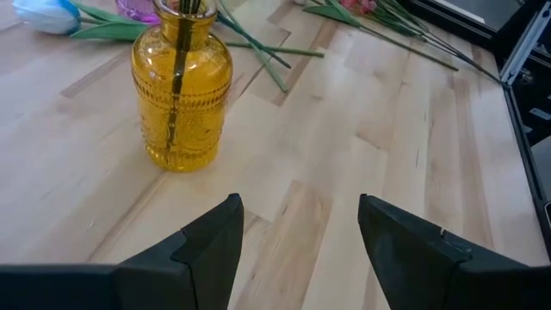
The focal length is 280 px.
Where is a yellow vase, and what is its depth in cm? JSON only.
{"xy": [181, 90], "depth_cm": 17.3}
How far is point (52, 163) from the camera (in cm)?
20.8
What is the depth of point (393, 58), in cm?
44.2
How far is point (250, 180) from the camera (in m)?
0.25
